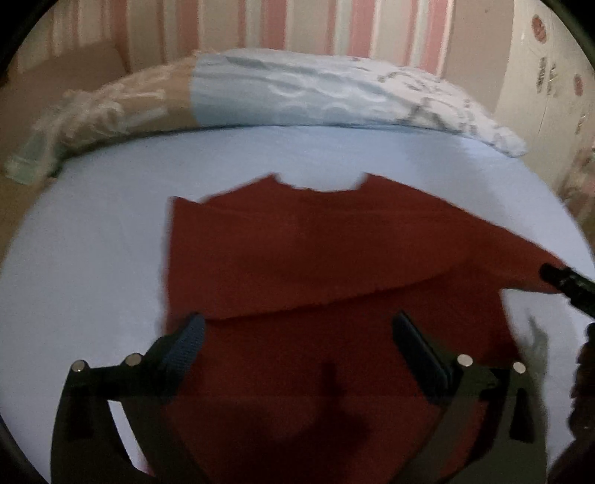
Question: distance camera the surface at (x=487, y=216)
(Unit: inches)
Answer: Roughly 12.2 in from the viewpoint.

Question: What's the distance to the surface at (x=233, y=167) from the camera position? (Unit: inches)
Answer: About 14.1 in.

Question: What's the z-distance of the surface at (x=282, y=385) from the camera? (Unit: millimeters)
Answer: It's 151 mm away.

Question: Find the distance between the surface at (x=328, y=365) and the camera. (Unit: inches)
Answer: Maybe 6.4 in.

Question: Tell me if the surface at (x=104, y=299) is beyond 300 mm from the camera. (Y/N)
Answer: N

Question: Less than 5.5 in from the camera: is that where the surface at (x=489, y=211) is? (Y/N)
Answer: N

